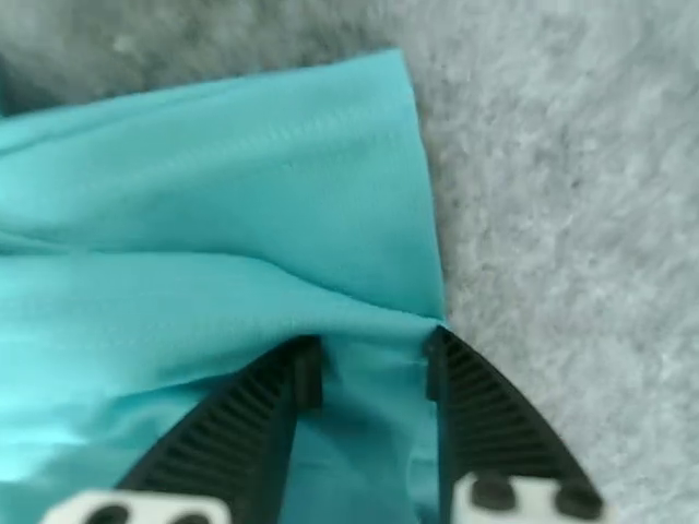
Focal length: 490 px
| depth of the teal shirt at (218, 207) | 109 millimeters. |
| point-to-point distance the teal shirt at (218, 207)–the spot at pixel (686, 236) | 110 millimeters. |
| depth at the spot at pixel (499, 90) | 106 millimeters. |
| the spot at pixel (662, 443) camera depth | 142 millimeters. |
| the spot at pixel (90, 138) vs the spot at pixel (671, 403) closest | The spot at pixel (90, 138). |
